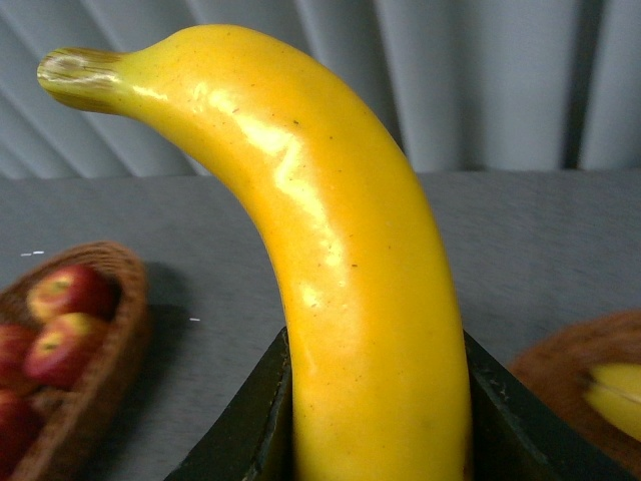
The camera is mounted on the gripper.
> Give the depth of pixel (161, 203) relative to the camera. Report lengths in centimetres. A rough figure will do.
around 61 centimetres
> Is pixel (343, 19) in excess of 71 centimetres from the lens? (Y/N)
N
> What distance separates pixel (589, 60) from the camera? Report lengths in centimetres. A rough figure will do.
around 33 centimetres
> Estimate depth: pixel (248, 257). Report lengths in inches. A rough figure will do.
around 18 inches
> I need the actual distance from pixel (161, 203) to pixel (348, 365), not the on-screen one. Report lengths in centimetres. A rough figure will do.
around 60 centimetres
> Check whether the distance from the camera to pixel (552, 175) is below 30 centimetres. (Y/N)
N
